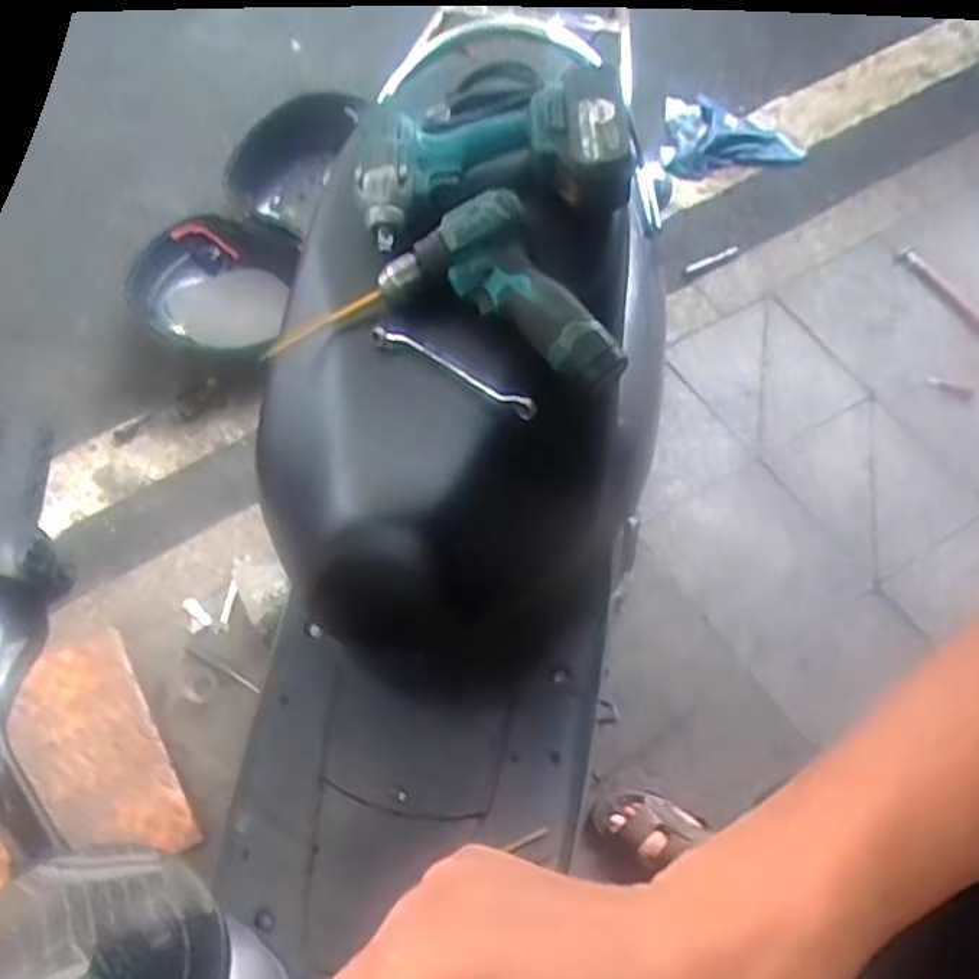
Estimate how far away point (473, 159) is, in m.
0.73
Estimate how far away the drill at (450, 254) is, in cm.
75.7
